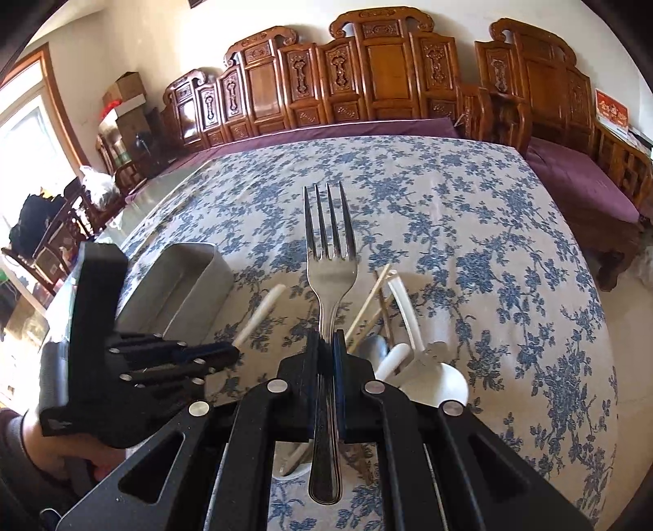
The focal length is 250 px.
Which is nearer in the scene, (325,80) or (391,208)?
(391,208)

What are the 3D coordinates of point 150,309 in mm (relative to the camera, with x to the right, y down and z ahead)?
(-254, 50, 300)

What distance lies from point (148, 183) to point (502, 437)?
6.427 feet

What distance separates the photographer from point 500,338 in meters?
0.193

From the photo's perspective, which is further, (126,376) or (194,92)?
(194,92)

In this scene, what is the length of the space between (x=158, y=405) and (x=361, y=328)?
188mm

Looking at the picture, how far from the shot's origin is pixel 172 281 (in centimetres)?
33.6

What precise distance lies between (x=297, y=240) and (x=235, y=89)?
147.6 centimetres

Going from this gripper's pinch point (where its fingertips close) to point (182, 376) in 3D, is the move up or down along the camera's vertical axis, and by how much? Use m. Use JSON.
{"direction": "down", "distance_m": 0.032}

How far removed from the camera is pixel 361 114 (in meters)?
1.072

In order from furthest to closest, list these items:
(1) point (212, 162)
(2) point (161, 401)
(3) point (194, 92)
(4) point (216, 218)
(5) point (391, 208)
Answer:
1. (3) point (194, 92)
2. (1) point (212, 162)
3. (4) point (216, 218)
4. (5) point (391, 208)
5. (2) point (161, 401)

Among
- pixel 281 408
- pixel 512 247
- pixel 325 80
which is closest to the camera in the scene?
pixel 281 408

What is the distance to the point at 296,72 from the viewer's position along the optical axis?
3.356ft

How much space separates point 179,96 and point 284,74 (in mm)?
927

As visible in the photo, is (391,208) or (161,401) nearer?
(161,401)

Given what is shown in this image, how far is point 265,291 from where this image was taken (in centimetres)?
29.6

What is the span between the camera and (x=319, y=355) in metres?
0.106

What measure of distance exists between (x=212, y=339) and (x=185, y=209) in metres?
0.419

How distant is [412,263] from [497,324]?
12.1 centimetres

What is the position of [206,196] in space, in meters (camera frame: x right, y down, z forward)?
(-0.292, -0.195, 0.550)

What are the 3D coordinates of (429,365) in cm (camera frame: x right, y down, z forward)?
(8.6, 7.4, 18.6)

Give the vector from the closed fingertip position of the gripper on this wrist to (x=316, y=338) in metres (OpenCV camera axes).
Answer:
(-0.005, -0.008, -0.016)

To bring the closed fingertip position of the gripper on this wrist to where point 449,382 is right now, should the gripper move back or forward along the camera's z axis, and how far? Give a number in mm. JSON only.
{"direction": "forward", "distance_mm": 42}

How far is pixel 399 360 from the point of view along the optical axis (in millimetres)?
195

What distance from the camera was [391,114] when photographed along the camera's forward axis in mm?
1020

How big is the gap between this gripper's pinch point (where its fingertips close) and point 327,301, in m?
0.024

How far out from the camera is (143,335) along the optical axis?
0.176m
